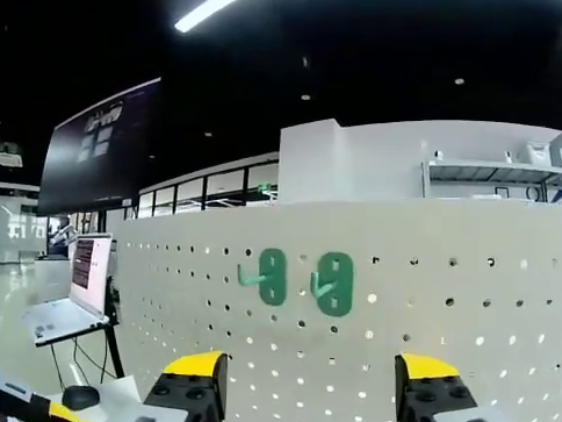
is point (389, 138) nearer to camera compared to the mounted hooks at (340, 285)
no
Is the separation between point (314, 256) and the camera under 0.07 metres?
no
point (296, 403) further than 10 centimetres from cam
yes
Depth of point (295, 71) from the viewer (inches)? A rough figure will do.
~90 inches
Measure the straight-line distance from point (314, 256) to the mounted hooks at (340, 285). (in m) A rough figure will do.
~0.03 metres
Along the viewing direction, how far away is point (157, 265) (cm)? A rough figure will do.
~28 centimetres
